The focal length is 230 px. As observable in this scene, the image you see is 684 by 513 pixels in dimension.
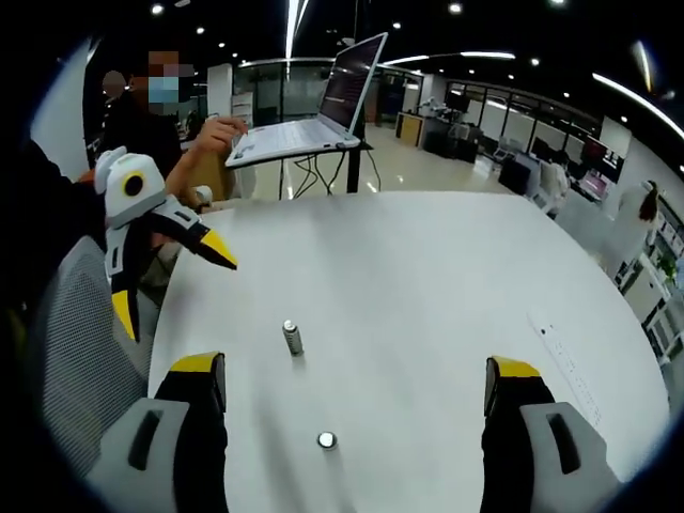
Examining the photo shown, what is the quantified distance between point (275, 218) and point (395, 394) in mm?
395

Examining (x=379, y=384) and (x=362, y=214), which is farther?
(x=362, y=214)

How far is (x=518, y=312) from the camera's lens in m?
0.299

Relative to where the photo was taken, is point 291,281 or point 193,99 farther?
point 193,99

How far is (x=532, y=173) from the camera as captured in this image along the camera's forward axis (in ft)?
9.242

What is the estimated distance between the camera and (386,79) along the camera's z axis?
430.7 cm

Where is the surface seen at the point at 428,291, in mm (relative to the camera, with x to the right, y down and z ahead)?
(117, 46, 329)

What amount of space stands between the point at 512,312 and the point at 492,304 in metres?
0.043

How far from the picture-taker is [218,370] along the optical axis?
82mm

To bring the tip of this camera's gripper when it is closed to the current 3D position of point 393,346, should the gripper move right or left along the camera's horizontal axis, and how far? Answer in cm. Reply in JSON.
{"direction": "right", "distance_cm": 4.7}

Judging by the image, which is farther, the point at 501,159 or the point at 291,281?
the point at 501,159

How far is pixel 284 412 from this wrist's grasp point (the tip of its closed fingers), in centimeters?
13.2

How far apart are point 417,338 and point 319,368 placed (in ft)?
0.414

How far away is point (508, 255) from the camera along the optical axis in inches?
16.45

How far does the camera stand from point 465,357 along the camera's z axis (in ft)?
0.801

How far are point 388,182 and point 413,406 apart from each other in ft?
9.076

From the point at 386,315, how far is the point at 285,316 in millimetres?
131

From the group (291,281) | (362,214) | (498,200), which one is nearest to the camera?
(291,281)

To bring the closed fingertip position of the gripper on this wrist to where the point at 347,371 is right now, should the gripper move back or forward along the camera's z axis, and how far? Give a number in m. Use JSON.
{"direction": "forward", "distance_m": 0.104}

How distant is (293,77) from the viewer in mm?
4046

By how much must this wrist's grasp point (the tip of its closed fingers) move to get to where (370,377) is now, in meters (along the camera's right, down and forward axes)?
(0.017, 0.066, 0.099)

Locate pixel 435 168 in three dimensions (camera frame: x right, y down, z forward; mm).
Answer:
(1441, -1588, 3463)

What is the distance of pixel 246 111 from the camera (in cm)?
429.7

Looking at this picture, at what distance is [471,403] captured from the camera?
0.643 ft

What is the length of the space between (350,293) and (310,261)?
3.52 inches

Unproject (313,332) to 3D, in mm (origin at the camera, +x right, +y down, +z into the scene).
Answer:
(-46, 88, 263)

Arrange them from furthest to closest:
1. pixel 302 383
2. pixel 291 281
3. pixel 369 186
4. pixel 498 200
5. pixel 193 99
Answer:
pixel 193 99
pixel 369 186
pixel 498 200
pixel 291 281
pixel 302 383
